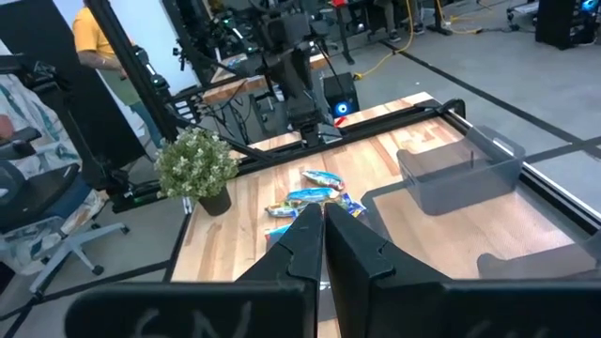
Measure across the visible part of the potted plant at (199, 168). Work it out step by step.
Real span ~ 16.5 cm
Edge pixels: (158, 151), (227, 180)
Apparent span = sqrt((227 - 158)**2 + (180 - 151)**2) = 75 px
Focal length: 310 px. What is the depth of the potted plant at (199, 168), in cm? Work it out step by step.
Depth = focal length * real span / apparent span = 310 * 16.5 / 75 = 68.2 cm
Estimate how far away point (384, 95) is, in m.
3.14
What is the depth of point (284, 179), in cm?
81.7
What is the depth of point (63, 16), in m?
2.65
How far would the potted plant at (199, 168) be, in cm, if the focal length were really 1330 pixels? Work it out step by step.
Depth = focal length * real span / apparent span = 1330 * 16.5 / 75 = 292.6 cm
